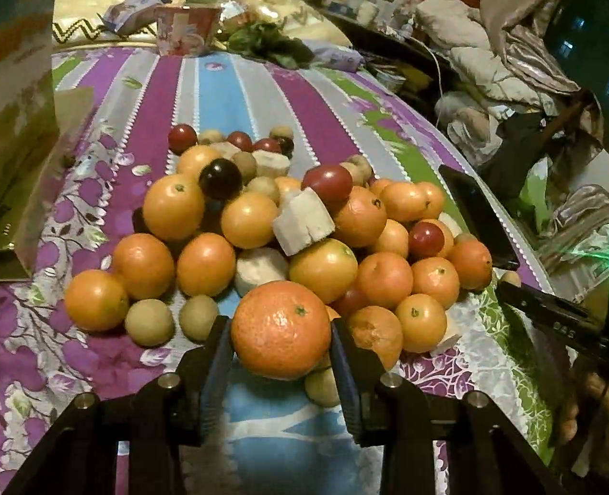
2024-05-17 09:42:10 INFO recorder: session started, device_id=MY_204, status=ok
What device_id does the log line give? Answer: MY_204
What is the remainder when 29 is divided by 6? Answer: 5
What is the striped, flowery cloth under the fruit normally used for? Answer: covering a table
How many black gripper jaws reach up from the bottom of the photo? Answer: two
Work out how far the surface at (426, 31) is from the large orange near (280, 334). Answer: 170.0cm
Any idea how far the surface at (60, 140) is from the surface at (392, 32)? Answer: 132.5cm
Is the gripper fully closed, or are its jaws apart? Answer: The jaws are apart, with an orange between them.
